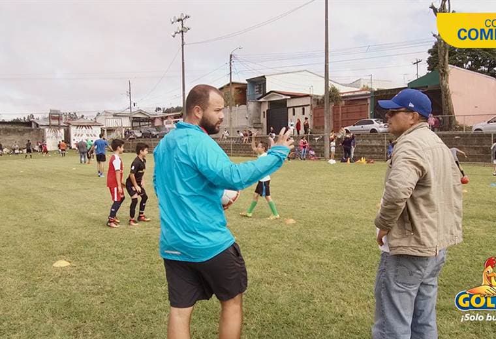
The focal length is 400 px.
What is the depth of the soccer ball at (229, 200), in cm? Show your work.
Endpoints: (225, 189), (225, 209)
Real size ≈ 15.3 cm
Size in pixels = 209 - 189 = 20 px
Depth = focal length × real size / size in pixels = 400 × 15.3 / 20 = 306.0 cm
